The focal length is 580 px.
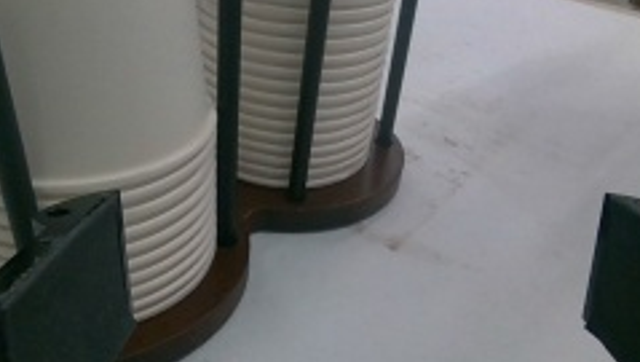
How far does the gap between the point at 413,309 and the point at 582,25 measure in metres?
0.433

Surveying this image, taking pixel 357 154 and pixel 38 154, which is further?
pixel 357 154

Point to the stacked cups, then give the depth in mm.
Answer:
[70, 97], 127 mm

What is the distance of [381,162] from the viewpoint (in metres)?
0.259

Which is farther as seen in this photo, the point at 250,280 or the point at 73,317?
the point at 250,280

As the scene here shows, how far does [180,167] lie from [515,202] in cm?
17.0

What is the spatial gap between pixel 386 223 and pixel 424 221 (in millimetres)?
17

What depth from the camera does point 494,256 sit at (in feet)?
0.751

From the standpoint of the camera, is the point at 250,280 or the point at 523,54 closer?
the point at 250,280

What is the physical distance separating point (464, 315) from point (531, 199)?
9.2 centimetres

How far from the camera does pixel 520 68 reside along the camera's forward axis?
0.421 metres

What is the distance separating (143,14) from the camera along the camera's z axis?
130 millimetres

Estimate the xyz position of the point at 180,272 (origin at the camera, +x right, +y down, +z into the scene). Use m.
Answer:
(-0.041, 0.027, 0.168)

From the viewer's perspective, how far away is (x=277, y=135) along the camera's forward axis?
0.218 metres

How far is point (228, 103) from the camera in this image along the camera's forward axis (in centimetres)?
17.2

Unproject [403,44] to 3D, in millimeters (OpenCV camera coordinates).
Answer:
(34, -57, 247)

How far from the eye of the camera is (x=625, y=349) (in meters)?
0.094

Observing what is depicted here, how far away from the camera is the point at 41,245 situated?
79mm
